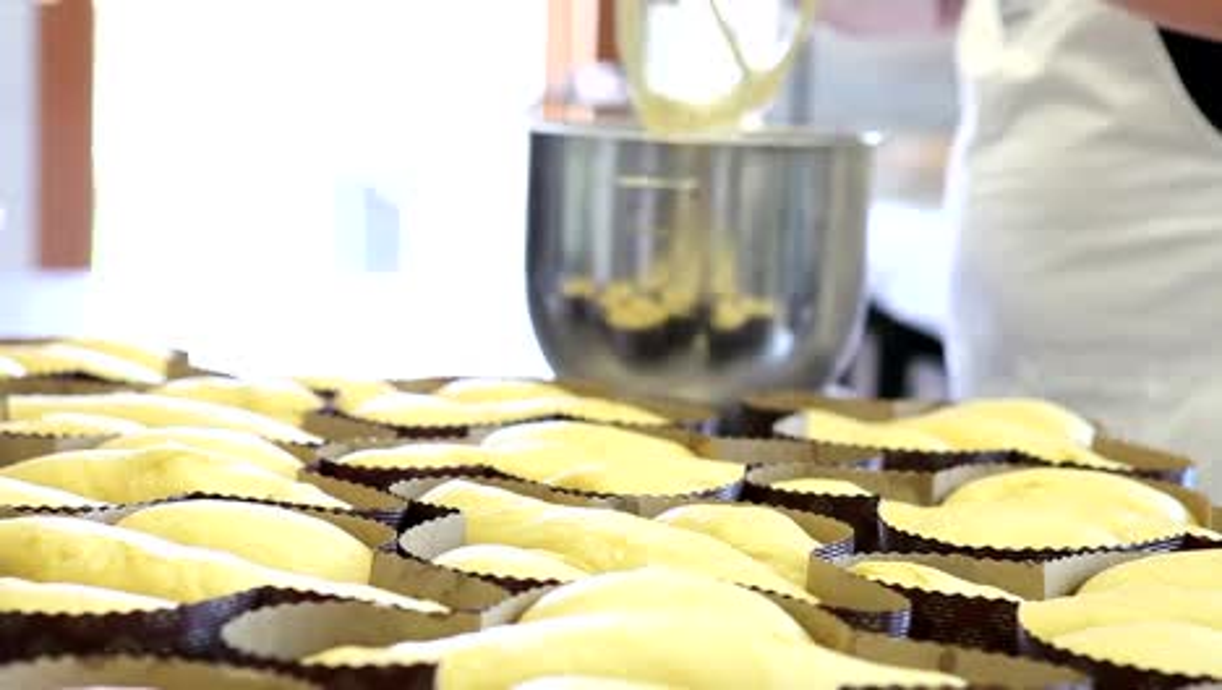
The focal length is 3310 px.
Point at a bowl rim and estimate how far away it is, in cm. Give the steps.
Pixel: (708, 139)
Edge pixels: (531, 129), (881, 142)
Size in pixels = √((881 − 531)² + (142 − 129)²) = 350 px
Real size ≈ 21.7 cm
Depth = focal length × real size ÷ size in pixels = 3310 × 21.7 ÷ 350 = 205.2 cm
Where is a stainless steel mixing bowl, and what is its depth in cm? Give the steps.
Pixel: (695, 257)
Edge pixels: (528, 249), (862, 262)
Size in pixels = √((862 − 528)² + (262 − 249)²) = 334 px
Real size ≈ 20.4 cm
Depth = focal length × real size ÷ size in pixels = 3310 × 20.4 ÷ 334 = 202.2 cm
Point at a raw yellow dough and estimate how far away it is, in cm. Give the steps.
Pixel: (570, 458)
Edge pixels: (340, 458), (742, 469)
Size in pixels = √((742 − 340)² + (469 − 458)²) = 402 px
Real size ≈ 19.7 cm
Depth = focal length × real size ÷ size in pixels = 3310 × 19.7 ÷ 402 = 162.2 cm
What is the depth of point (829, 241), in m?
2.036
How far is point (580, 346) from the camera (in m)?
2.053
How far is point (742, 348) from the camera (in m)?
2.009
